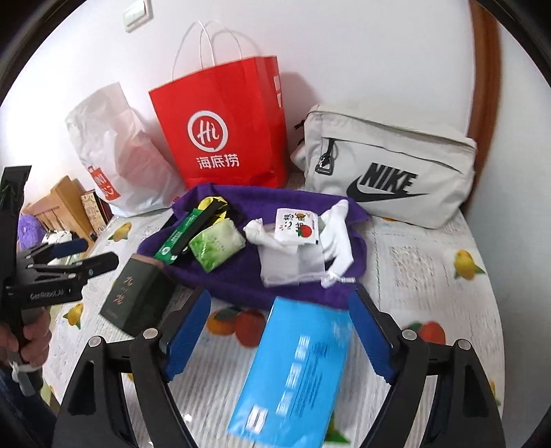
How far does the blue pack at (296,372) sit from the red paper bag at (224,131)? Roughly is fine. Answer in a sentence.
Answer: In the real scene, the red paper bag at (224,131) and the blue pack at (296,372) are separated by 37 centimeters, point to point.
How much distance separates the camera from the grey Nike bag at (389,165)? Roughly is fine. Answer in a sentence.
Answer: Relative to the camera, the grey Nike bag at (389,165) sits at a depth of 30 centimeters.
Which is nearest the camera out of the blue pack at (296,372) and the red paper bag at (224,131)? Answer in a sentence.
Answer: Of the blue pack at (296,372) and the red paper bag at (224,131), the camera is closer to the blue pack.
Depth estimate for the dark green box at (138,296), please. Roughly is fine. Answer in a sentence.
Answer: The estimated depth of the dark green box at (138,296) from the camera is 23 centimeters.
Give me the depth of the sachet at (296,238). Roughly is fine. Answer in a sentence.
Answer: The z-distance from the camera to the sachet at (296,238) is 29 centimeters.
